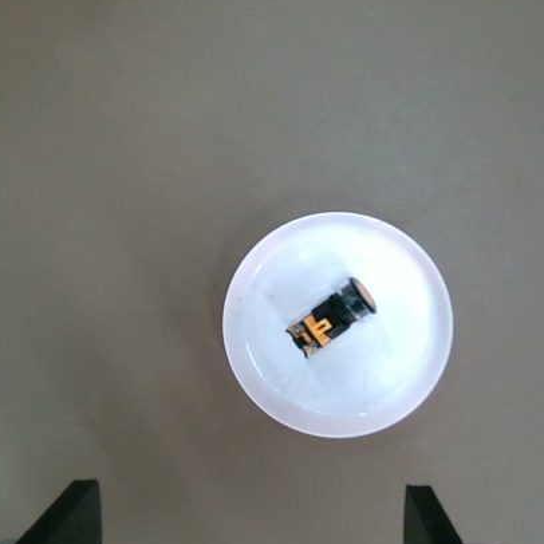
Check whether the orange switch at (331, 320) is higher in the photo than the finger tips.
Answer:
yes
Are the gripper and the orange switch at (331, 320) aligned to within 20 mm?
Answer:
no
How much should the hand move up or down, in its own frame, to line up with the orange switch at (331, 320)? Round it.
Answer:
up by 2 cm
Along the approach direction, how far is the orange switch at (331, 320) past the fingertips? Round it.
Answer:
around 24 cm
